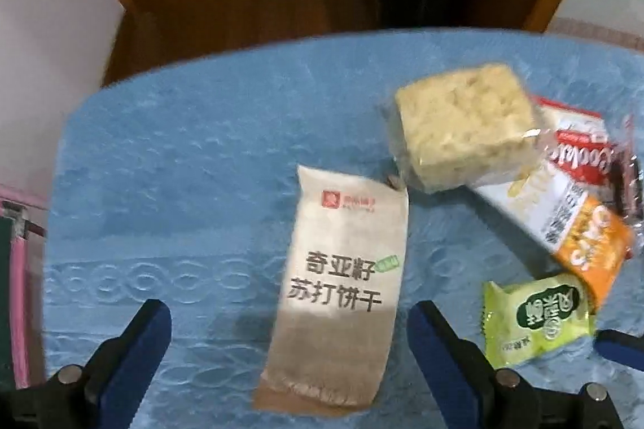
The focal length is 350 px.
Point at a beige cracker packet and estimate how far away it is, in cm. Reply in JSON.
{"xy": [343, 277], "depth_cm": 16.6}
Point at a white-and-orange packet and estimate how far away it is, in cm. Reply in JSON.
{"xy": [574, 226], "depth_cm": 13.0}
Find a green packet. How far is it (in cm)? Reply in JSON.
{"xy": [538, 319], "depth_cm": 13.8}
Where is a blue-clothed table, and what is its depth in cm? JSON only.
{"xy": [196, 170], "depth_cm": 20.8}
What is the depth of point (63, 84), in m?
0.85
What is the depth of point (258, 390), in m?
0.16
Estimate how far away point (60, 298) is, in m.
0.21
